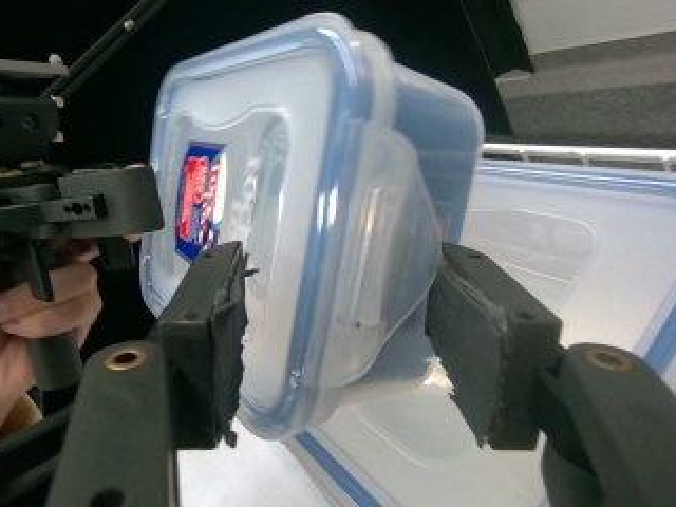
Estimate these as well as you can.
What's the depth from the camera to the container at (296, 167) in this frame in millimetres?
101 millimetres
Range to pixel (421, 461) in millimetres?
386 millimetres
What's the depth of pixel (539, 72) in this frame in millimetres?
1704 millimetres
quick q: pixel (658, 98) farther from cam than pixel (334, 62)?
Yes
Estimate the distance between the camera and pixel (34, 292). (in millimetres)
191 millimetres
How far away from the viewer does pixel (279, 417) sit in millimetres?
106 millimetres
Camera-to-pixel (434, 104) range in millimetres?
111 millimetres
